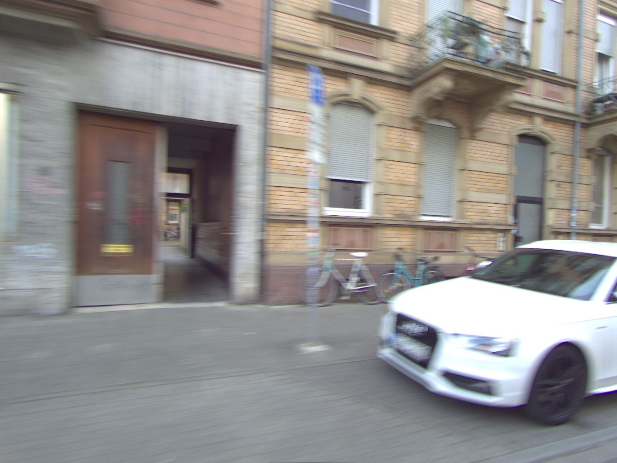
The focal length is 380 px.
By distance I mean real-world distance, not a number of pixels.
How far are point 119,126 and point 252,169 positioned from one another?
7.27 ft

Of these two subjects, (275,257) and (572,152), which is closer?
(275,257)

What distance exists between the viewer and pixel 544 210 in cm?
964

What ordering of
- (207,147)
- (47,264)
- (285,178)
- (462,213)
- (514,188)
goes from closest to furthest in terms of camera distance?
1. (47,264)
2. (285,178)
3. (462,213)
4. (514,188)
5. (207,147)

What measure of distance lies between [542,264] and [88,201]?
6784 mm

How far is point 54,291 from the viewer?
5611 millimetres

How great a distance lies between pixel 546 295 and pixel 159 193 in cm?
578

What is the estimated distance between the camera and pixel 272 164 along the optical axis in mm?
6821

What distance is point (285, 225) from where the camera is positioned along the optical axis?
703 centimetres

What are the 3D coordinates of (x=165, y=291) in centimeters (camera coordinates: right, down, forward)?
(-277, 110, 737)

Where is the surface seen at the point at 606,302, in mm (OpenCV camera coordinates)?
(2692, 620, 3383)

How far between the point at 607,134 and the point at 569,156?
5.81ft

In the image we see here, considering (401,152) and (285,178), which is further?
(401,152)

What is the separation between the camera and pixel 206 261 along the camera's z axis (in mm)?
11654

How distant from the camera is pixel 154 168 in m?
6.38

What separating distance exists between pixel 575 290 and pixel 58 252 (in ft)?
21.4

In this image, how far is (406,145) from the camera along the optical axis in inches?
314

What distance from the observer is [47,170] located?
5501 millimetres

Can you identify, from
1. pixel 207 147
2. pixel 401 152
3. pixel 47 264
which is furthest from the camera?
pixel 207 147

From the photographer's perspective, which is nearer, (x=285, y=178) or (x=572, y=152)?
(x=285, y=178)

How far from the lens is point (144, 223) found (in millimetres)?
6400

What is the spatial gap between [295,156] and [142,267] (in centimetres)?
323

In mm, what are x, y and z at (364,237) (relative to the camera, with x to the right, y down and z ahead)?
(1120, 105, 7619)
